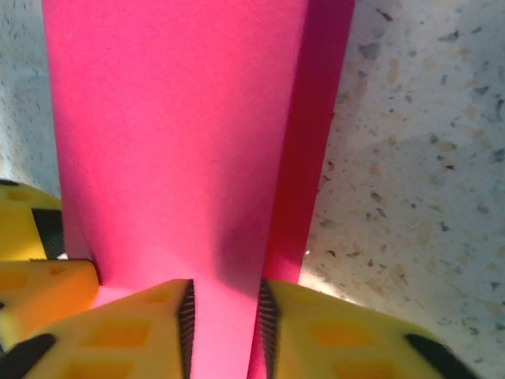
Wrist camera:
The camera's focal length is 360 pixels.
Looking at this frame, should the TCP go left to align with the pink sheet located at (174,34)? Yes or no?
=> Yes.
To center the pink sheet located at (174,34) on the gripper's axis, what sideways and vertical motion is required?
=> Move the gripper 1.3 centimeters to the left and 6.2 centimeters up.
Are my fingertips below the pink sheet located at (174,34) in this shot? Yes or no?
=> Yes.
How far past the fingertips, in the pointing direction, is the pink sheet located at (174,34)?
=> 2.2 centimeters more.
